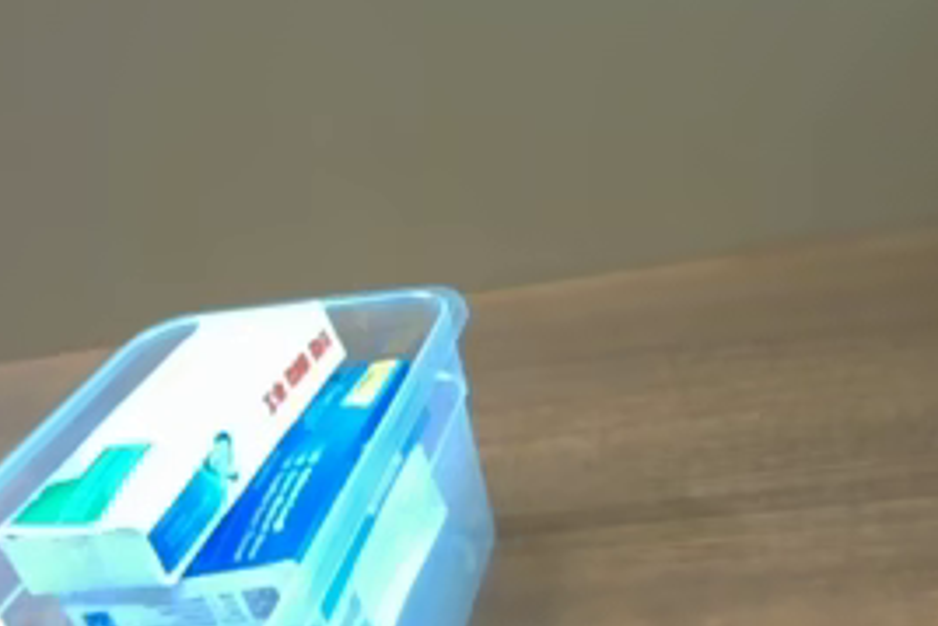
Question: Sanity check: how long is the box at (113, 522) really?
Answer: 12.5 centimeters

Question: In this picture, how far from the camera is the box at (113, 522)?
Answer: 30.5 centimeters

